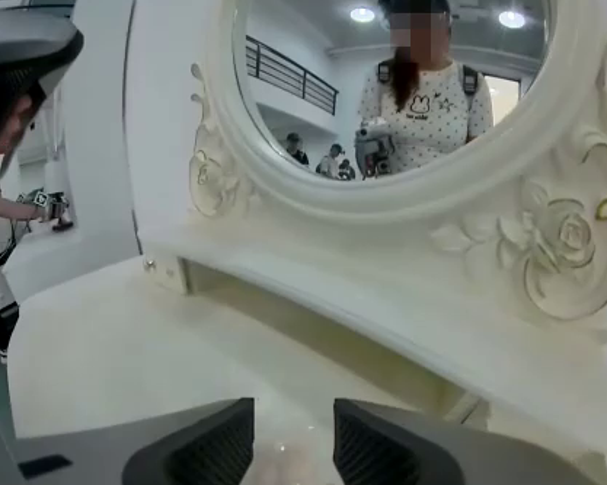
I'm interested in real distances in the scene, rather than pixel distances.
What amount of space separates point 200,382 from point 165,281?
22.6 centimetres

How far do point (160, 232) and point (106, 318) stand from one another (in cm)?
18.4

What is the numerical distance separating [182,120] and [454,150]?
51.5 cm

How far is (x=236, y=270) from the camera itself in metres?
0.237

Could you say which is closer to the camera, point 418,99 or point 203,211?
point 418,99

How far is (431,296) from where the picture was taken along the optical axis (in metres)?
0.226

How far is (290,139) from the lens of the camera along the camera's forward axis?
32.8 cm

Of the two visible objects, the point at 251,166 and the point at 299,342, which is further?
the point at 251,166

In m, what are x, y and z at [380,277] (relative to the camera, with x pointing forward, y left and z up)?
(0.259, -0.094, -0.040)

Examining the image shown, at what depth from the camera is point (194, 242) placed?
32.4cm

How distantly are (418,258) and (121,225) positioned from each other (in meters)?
1.109

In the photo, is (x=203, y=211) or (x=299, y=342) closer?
(x=299, y=342)

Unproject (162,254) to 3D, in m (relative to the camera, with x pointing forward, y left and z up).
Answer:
(0.325, 0.232, -0.011)

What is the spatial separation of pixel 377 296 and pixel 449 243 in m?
0.097

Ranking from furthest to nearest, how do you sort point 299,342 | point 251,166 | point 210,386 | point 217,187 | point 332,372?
point 217,187, point 251,166, point 299,342, point 332,372, point 210,386

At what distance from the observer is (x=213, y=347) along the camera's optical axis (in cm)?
23.0

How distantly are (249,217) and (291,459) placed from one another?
0.339 metres

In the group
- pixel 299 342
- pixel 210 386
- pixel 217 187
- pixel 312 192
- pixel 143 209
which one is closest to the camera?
pixel 210 386

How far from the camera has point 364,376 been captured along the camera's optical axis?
0.656 feet

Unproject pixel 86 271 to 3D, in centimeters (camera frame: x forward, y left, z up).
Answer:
(70.4, 93.7, -7.8)

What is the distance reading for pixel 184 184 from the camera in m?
0.510

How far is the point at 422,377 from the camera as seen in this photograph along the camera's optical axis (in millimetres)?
194

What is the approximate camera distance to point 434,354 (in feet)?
0.406
